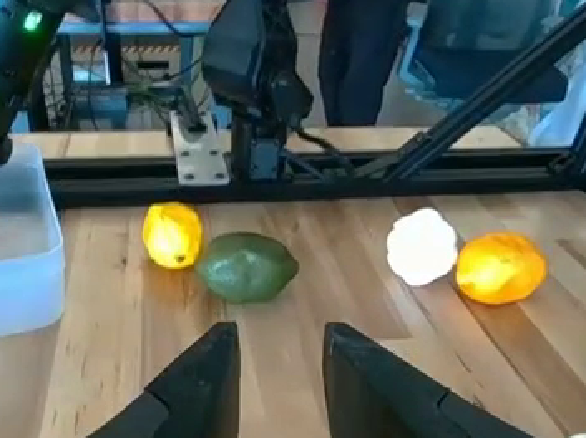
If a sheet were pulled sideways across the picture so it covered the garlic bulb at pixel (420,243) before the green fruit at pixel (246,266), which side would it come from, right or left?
Right.

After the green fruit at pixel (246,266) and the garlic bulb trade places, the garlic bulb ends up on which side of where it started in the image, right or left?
Left.

